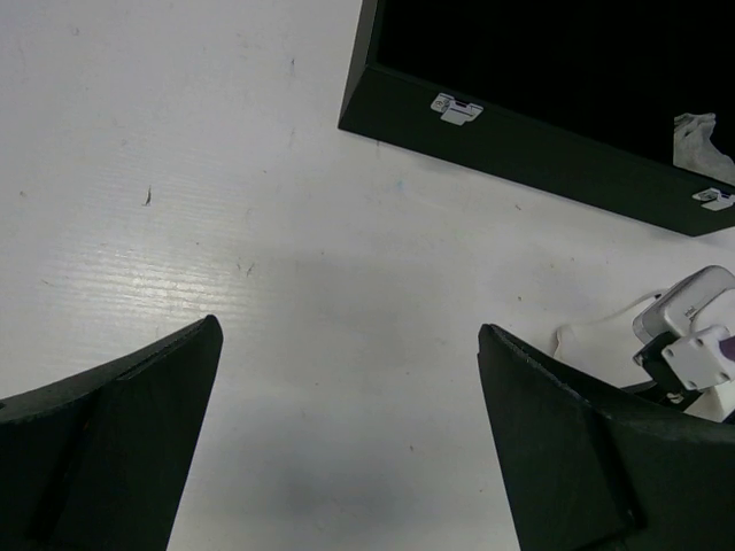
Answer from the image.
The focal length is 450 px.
(1) Calculate the distance from the spot at pixel 472,365 to the spot at pixel 155,69. Report lengths in cm.
Solution: 30.7
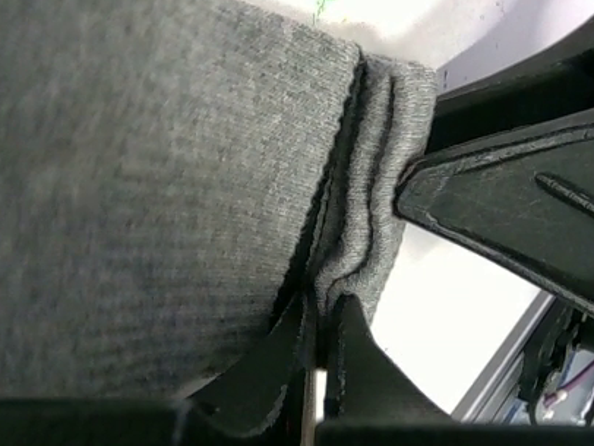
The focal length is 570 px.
(2) Calculate the distance from the spot at pixel 122,54 to the spot at pixel 176,285. Report lengths in cm.
Solution: 4.7
